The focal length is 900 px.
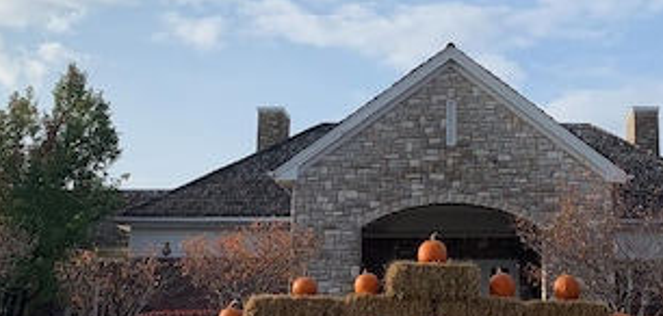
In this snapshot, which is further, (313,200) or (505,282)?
(313,200)

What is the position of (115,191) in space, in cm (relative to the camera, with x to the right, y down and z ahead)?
(-579, 93, 2532)

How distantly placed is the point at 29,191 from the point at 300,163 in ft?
25.9

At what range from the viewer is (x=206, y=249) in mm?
17757

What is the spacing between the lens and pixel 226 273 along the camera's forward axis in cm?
1648

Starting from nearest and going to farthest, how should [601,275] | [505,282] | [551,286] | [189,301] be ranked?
[505,282]
[601,275]
[551,286]
[189,301]

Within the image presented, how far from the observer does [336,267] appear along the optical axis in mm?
18959

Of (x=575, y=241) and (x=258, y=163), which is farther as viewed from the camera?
(x=258, y=163)

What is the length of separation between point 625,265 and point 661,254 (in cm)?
80

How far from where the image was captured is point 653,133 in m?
27.1

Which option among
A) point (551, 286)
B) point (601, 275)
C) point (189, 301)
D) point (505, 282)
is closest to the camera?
point (505, 282)

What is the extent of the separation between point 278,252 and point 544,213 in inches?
228

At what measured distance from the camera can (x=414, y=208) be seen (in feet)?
65.0

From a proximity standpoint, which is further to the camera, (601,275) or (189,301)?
(189,301)

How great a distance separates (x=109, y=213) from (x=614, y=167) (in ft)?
44.8

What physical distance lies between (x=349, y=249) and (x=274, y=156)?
24.9 ft

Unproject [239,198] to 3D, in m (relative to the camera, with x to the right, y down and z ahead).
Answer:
(-2.34, 1.05, 23.68)

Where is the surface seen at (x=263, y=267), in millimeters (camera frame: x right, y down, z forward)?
(-1219, 2000, 16575)

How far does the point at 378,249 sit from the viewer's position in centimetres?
2285

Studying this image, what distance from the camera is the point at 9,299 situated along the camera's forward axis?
23751 millimetres

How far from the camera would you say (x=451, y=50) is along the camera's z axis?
63.5ft

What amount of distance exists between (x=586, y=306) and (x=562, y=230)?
14.4 ft

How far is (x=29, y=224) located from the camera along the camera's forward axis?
75.9 ft
